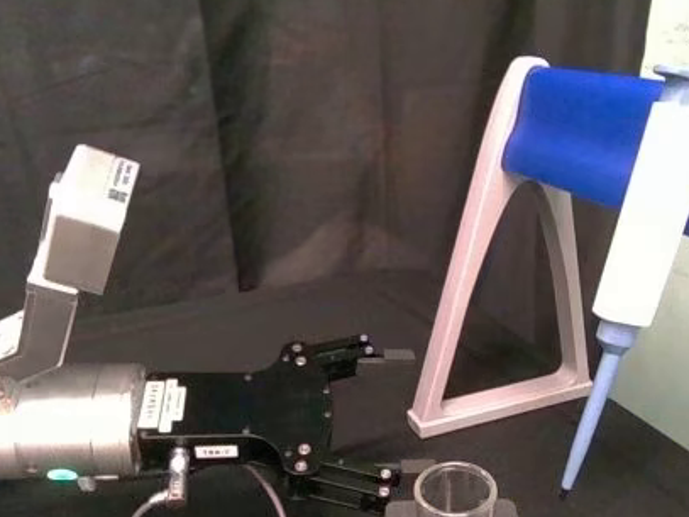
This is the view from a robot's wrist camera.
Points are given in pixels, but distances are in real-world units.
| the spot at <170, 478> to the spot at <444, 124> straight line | 59 cm. |
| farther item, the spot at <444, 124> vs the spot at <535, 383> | The spot at <444, 124>. |
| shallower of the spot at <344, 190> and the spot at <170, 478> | The spot at <170, 478>. |
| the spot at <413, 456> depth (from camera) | 49 cm. |
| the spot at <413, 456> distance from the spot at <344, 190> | 40 cm. |
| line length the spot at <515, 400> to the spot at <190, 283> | 41 cm. |
